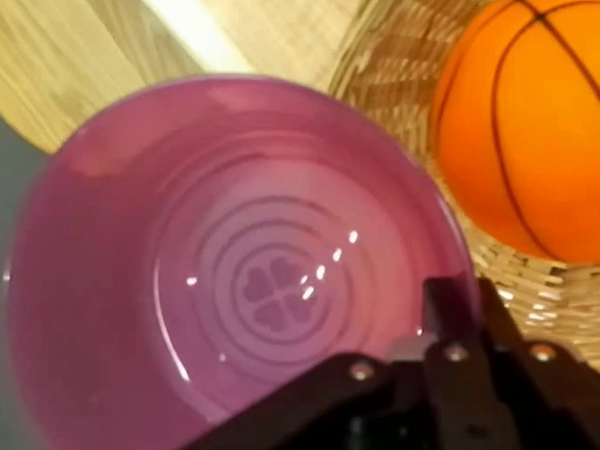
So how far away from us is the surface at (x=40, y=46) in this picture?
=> About 754 millimeters
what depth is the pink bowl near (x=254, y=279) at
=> About 188 millimeters
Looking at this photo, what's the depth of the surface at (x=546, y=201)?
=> About 179 millimeters
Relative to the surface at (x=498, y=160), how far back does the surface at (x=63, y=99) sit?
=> About 584 millimeters
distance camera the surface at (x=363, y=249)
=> About 179 millimeters
